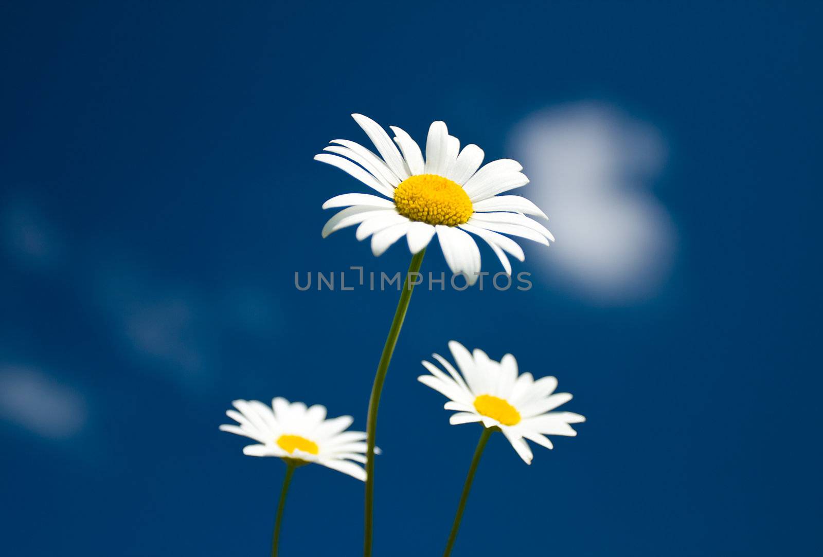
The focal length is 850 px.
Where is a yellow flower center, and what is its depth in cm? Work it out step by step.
Pixel: (433, 200)
Endpoints: (394, 191), (473, 209)
Apparent size = √((473 − 394)² + (209 − 191)²) = 81 px
Real size ≈ 1.6 cm
Depth = focal length × real size / apparent size = 850 × 1.6 / 81 = 16.8 cm
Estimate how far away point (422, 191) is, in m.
0.168
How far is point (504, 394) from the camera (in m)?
0.200
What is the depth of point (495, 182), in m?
0.179
